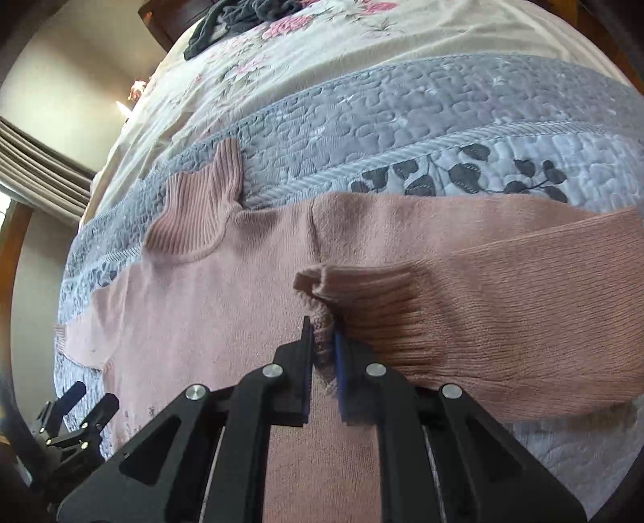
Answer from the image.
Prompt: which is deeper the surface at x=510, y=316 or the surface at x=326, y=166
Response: The surface at x=326, y=166.

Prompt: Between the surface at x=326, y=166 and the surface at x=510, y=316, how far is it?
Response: It's about 20.2 cm.

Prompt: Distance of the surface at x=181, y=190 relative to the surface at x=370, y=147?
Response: Roughly 27.0 cm in a straight line.

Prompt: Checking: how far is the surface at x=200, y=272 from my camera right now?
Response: Around 25.5 cm.

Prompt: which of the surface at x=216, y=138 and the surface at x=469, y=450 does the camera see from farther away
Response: The surface at x=216, y=138 is the more distant one.

